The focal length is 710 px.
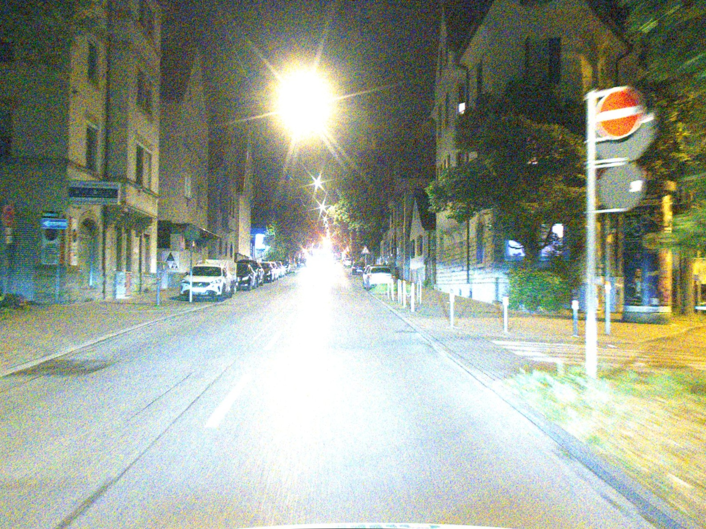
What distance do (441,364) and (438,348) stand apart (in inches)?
83.2

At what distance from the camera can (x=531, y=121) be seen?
2262 cm

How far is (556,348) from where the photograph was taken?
553 inches

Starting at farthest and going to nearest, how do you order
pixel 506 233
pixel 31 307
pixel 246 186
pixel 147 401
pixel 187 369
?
pixel 246 186
pixel 506 233
pixel 31 307
pixel 187 369
pixel 147 401

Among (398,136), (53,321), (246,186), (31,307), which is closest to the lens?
(53,321)

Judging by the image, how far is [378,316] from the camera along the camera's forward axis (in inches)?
858

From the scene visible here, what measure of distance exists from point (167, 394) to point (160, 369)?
6.82 ft

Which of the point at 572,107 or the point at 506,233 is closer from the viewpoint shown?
the point at 572,107

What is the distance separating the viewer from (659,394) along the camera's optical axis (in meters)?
8.18

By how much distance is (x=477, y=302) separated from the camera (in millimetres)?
29576

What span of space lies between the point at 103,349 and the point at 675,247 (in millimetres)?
10426

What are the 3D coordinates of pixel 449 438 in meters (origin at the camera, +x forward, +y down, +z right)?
(6.54, 1.52, 0.88)

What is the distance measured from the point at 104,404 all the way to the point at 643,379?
702 cm

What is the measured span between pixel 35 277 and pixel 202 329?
937cm

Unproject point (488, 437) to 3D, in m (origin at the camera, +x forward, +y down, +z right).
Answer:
(6.64, 1.53, 1.26)

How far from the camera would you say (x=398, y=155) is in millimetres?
62081

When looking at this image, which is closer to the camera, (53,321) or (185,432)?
(185,432)

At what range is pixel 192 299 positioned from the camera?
27.0m

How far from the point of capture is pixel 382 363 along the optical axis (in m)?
11.2

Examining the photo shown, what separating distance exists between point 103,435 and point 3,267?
19.1 metres

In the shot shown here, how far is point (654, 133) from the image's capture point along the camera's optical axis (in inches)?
340

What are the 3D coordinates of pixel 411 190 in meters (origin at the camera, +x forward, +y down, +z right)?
(61.13, -6.05, 5.04)

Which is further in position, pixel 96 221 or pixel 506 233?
pixel 506 233
